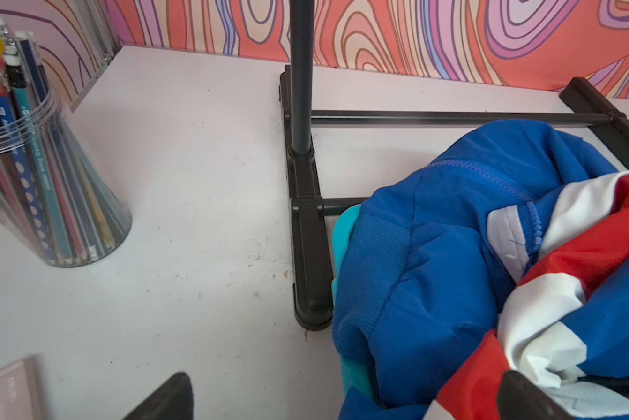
From the fingertips, the nearer of the blue jacket near 427,252 and the pencil cup near 14,154 is the blue jacket.
